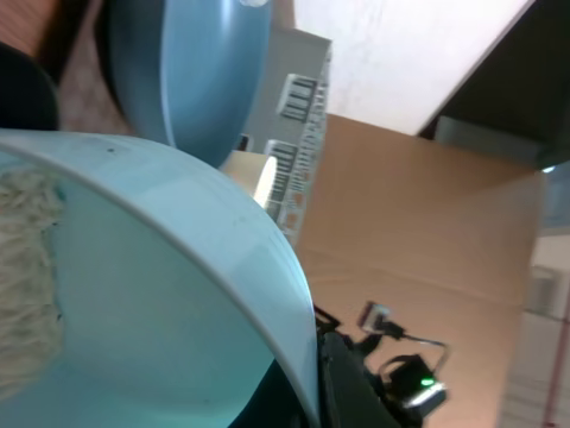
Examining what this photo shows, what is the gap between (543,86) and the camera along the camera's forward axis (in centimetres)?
109.2

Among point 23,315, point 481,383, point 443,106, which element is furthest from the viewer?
point 481,383

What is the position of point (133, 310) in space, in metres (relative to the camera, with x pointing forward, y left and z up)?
(0.125, 0.048, -0.031)

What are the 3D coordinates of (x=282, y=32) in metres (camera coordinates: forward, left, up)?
(0.527, 0.003, 0.247)

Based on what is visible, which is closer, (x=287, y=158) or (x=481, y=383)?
(x=287, y=158)

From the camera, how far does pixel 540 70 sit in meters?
1.063

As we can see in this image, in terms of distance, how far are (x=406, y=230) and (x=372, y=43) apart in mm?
607

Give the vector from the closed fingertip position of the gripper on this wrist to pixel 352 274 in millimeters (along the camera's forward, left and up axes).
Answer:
(1057, -198, -147)

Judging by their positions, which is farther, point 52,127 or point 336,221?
point 336,221

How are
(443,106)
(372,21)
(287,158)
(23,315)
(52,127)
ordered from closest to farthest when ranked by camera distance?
(23,315) < (52,127) < (287,158) < (372,21) < (443,106)

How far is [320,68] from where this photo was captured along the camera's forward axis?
52.0cm

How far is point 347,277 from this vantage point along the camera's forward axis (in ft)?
3.775

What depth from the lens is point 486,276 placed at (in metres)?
1.161

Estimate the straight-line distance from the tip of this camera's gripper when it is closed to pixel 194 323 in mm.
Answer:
45

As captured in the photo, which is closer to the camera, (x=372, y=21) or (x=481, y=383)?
(x=372, y=21)

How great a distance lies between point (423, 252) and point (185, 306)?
3.724 ft

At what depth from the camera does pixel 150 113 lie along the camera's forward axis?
22.4cm

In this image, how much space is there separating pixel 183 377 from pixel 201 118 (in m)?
0.266

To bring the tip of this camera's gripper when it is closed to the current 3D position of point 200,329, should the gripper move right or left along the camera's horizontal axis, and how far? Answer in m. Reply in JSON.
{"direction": "left", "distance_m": 0.032}

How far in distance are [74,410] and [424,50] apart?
76.7 centimetres

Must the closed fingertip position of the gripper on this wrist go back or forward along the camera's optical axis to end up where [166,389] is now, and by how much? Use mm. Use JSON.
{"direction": "forward", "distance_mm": 36}

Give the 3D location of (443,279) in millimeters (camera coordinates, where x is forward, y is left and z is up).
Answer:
(1157, -489, -203)

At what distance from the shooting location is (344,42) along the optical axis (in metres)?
0.751

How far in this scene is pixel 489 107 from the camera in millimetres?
1166

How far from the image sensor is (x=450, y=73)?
0.759 metres

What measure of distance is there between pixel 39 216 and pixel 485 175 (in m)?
1.282

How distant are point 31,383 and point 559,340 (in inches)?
147.11
